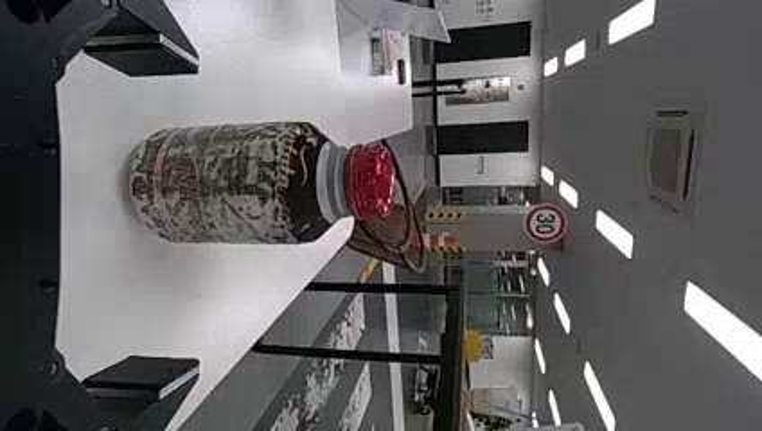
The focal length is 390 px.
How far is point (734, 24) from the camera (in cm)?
265.6
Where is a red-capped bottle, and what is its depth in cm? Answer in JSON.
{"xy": [252, 184], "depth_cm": 18.0}
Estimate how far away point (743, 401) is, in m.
2.64
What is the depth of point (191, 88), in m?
0.25
